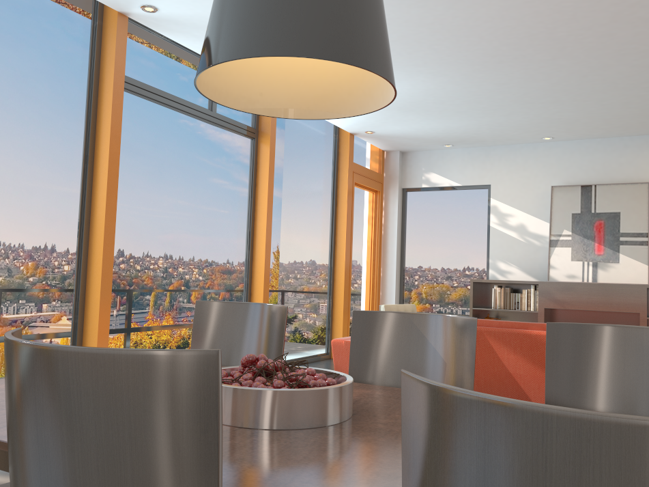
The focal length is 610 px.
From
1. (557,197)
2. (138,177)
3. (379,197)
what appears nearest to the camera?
(138,177)

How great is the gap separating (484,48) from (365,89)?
3.81 metres

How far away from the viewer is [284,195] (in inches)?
290

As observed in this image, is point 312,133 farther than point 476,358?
Yes

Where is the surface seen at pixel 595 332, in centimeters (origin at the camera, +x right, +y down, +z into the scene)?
(89, 29, 198)

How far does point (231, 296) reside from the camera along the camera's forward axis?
6.45 metres

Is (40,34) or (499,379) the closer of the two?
(499,379)

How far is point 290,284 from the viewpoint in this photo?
7.48 meters

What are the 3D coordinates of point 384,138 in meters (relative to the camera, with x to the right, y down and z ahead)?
(0.87, -1.52, 8.72)

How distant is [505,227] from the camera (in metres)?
8.77

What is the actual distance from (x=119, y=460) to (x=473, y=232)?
857 centimetres

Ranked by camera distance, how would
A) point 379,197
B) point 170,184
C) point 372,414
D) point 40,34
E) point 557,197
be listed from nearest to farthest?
point 372,414 → point 40,34 → point 170,184 → point 557,197 → point 379,197

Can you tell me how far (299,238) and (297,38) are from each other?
6258 mm

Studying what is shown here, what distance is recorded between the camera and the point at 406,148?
932 centimetres

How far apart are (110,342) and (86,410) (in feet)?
14.5

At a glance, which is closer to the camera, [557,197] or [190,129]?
[190,129]

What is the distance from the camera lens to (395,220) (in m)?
9.46

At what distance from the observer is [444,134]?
8376mm

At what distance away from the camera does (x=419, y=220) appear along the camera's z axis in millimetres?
9486

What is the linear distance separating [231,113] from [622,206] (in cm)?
518

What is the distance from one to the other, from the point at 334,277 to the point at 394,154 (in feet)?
7.87

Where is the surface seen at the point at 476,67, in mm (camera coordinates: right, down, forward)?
(1452, -1673, 5748)

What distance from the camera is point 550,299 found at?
306 inches
